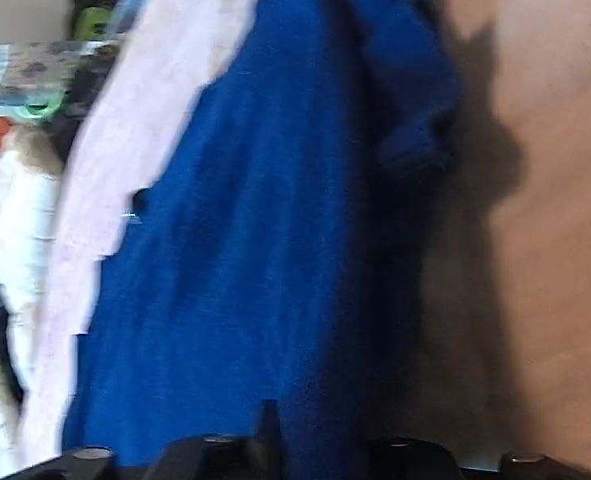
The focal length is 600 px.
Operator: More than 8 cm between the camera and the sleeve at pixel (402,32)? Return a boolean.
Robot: true
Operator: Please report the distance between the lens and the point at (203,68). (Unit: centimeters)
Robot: Estimated at 42.8 cm.
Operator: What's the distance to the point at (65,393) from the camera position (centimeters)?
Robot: Somewhere near 61.1 cm.
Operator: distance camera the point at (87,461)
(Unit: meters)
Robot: 0.086 m from the camera.
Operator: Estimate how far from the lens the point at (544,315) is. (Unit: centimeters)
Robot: The depth is 11.8 cm.
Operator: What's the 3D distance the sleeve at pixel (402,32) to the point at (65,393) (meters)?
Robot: roughly 0.582 m
